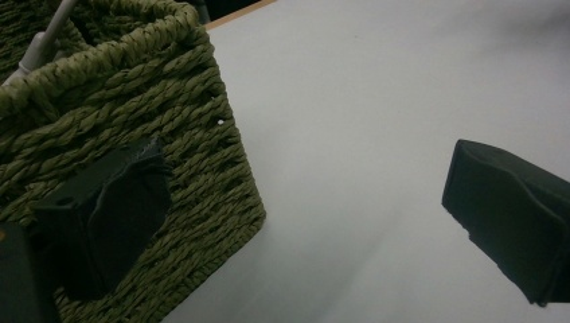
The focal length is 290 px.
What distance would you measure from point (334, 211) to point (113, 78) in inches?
5.13

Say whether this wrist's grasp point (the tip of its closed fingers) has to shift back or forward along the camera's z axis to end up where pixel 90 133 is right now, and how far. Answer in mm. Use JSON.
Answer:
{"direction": "back", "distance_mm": 24}

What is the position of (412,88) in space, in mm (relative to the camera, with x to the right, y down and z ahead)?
(115, -65, 260)

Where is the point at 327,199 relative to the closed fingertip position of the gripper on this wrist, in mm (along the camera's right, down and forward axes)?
(16, 17, 68)

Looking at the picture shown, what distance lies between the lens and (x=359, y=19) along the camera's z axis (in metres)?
0.41

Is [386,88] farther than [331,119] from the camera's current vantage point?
Yes

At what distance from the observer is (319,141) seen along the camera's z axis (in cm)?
22.2

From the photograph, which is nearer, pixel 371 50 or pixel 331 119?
pixel 331 119

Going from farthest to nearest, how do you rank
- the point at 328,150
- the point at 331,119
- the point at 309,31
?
the point at 309,31 > the point at 331,119 > the point at 328,150

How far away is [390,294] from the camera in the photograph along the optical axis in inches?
5.27

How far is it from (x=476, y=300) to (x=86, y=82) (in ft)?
0.56

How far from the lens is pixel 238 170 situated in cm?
13.9

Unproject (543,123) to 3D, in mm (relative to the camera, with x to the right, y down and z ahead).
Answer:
(183, -27, 203)

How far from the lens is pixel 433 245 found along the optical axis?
5.84 inches

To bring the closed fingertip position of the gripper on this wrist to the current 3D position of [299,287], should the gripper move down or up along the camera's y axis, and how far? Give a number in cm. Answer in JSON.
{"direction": "down", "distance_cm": 5.5}

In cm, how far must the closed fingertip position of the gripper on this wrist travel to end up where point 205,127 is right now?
4.7

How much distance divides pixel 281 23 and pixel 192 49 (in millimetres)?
392

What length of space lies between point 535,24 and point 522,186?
38.2cm

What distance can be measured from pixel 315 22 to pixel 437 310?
41.0 cm

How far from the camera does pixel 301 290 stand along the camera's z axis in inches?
5.55

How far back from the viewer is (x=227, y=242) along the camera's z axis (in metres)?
0.15

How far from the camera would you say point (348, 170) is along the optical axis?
196 mm

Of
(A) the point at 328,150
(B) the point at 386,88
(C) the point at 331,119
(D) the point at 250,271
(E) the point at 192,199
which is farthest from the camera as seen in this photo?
(B) the point at 386,88

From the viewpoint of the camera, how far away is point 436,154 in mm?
195

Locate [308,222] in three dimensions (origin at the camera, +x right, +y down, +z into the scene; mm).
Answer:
(14, 36, 170)

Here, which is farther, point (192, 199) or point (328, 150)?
point (328, 150)

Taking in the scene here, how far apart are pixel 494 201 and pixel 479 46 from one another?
1.006 ft
